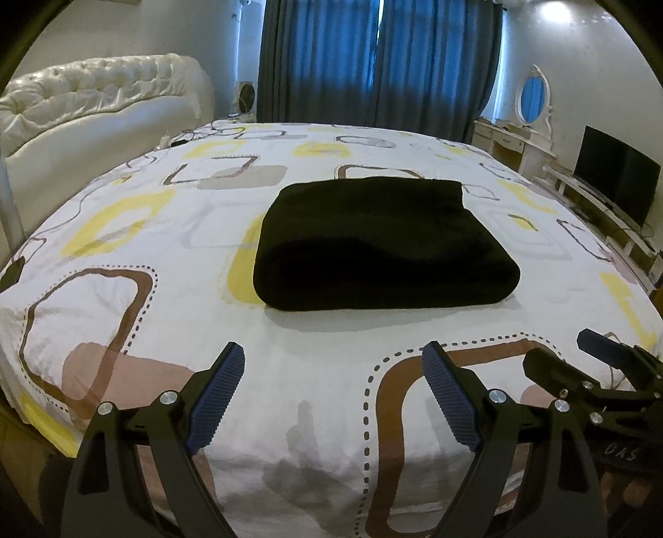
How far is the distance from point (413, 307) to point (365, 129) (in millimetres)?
1401

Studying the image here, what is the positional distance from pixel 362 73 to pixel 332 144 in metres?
2.32

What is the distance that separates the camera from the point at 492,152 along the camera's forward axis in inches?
87.32

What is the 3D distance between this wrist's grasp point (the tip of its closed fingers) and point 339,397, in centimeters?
7.2

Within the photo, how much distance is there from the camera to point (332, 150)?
75.9cm

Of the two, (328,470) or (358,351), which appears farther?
(358,351)

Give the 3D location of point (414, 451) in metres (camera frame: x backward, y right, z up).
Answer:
(-0.143, 0.057, -0.124)

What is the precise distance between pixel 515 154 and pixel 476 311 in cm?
267.3

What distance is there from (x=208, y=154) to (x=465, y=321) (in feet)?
2.87

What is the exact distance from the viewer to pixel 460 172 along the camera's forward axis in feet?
2.48

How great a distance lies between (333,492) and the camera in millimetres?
125

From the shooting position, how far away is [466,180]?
2.266 feet

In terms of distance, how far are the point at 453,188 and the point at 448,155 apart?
900mm

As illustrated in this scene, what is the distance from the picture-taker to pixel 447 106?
7.979ft

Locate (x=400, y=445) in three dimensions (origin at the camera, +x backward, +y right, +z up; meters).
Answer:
(-0.147, 0.047, -0.119)

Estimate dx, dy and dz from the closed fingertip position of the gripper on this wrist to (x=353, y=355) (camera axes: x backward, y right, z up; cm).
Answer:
(-7.6, 1.7, -3.1)

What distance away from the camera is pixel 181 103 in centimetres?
95.9

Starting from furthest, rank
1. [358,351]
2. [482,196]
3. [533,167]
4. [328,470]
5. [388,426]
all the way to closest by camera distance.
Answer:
[533,167], [482,196], [358,351], [388,426], [328,470]

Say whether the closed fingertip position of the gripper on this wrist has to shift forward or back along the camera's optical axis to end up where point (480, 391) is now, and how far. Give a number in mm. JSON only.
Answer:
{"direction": "back", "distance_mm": 57}

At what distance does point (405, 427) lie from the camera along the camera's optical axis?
0.16 metres

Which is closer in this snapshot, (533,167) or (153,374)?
(153,374)

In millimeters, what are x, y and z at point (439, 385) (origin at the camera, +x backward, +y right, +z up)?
(-94, 44, -46)

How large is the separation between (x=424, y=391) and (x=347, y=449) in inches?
3.05

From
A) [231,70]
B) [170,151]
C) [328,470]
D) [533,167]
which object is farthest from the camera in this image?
[231,70]

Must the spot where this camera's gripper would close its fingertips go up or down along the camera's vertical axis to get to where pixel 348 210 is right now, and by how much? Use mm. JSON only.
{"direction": "up", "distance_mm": 111}

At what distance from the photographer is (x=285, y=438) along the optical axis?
14.8 centimetres

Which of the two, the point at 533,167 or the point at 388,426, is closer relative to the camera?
the point at 388,426
